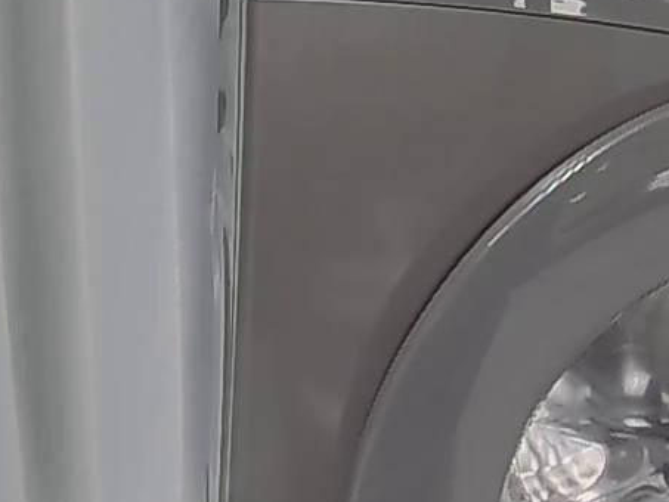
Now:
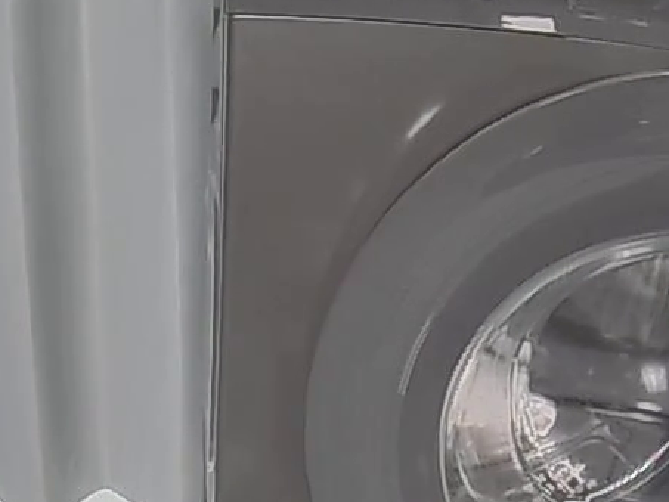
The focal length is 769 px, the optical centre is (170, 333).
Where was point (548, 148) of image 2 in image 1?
[667, 180]
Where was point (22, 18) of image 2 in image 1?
[0, 10]
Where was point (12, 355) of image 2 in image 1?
out of view
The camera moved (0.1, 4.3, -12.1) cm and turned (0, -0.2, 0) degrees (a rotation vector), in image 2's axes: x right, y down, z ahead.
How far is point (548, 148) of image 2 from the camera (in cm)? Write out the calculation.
Same point in image 1: (667, 180)
Lens distortion: too large to triangulate
Estimated depth ≈ 44.0 cm
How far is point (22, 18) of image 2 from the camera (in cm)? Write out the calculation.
Same point in image 1: (0, 10)
Lens distortion: too large to triangulate
Estimated depth ≈ 92.2 cm
